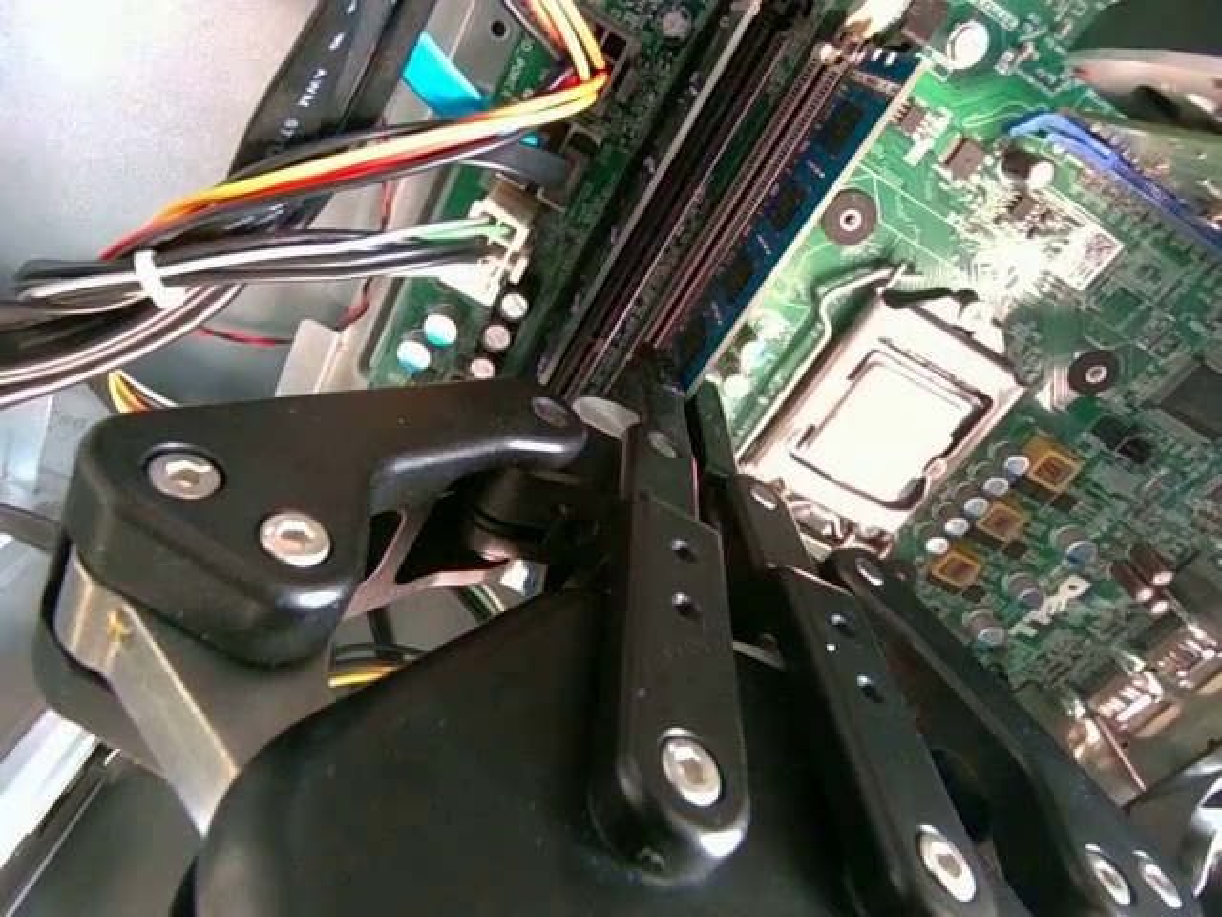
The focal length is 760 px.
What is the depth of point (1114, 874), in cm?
7.9
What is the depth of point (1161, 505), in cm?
20.2
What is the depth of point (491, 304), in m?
0.171
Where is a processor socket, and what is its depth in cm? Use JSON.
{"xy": [909, 392], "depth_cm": 18.2}
